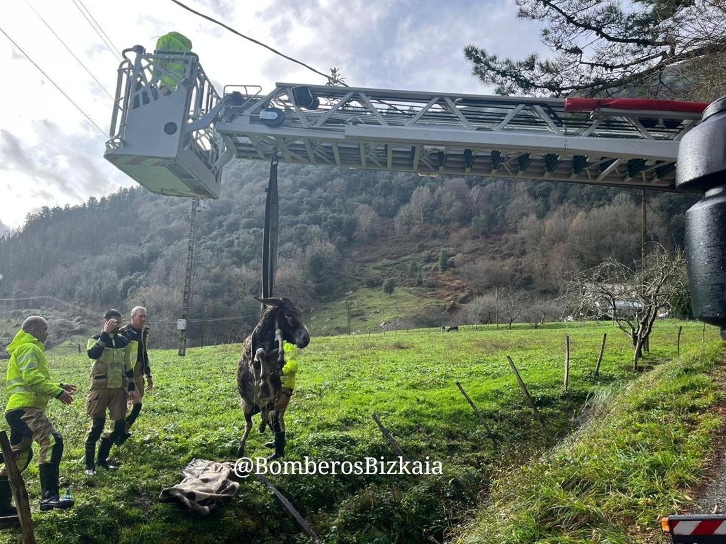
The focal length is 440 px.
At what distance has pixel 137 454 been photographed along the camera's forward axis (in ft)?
26.4

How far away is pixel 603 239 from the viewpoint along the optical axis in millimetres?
53850

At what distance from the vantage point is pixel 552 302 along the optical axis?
1853 inches

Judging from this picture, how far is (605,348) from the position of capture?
2045 cm

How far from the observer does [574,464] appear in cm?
629

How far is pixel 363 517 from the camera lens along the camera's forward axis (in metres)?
7.08

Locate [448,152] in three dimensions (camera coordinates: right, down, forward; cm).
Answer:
(148, -206, 764)

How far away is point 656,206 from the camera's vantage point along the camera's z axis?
1625 inches

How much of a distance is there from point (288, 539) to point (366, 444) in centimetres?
258

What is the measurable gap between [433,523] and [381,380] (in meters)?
7.53

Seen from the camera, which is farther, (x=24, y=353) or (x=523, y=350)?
(x=523, y=350)

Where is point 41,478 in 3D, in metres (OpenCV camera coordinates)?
(-4.37, 2.80, 5.89)

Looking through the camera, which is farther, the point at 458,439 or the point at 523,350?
the point at 523,350

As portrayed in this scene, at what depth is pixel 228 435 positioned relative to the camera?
29.0ft

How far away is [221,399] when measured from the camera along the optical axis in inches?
468

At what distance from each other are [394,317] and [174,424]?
40.3 metres

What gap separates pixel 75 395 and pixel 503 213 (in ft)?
249

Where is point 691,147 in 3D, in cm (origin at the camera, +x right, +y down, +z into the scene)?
(108, -41, 147)

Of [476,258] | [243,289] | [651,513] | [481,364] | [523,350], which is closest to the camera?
[651,513]

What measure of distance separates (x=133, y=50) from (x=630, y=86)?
1127 cm

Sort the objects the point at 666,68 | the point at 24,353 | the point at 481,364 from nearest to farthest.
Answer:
the point at 24,353, the point at 666,68, the point at 481,364

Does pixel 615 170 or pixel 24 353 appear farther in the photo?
pixel 615 170

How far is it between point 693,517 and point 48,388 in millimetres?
6726
